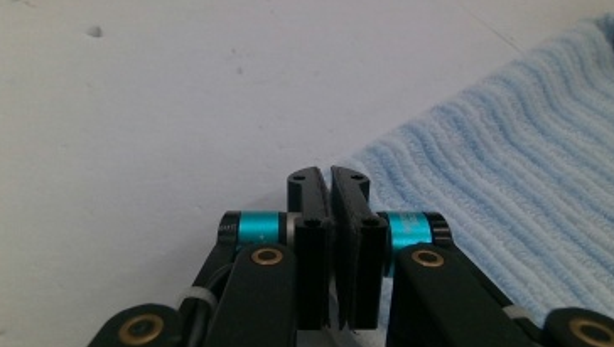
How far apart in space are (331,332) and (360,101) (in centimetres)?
9.9

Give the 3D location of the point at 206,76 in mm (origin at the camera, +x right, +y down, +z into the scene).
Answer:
(-40, -39, 145)

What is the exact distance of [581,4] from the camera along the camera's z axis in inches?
10.35

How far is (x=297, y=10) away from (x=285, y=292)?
6.30 inches

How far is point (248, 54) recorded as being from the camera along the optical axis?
0.16 metres

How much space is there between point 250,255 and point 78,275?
56 mm

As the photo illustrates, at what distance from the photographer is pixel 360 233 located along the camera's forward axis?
2.97 inches

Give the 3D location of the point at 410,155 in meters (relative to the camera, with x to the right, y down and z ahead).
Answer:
(0.037, -0.006, 0.133)

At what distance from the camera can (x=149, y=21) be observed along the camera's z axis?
0.511 ft

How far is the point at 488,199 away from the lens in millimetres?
128

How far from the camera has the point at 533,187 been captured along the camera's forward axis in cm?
13.9

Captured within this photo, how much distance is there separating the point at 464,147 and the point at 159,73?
0.12 meters

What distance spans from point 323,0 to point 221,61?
76mm

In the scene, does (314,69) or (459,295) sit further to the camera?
(314,69)

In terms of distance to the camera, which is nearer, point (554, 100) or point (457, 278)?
point (457, 278)

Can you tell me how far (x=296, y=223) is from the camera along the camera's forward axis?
0.08 metres

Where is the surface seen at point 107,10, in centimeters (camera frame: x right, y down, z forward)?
(-8.6, -7.0, 15.3)

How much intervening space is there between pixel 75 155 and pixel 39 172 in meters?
0.01

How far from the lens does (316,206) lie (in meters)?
0.08

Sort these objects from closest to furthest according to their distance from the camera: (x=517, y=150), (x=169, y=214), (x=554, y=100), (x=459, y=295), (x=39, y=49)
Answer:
(x=459, y=295) < (x=169, y=214) < (x=39, y=49) < (x=517, y=150) < (x=554, y=100)

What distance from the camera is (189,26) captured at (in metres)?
0.16

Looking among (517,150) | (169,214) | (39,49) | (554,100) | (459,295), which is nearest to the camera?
(459,295)

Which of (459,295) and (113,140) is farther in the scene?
(113,140)
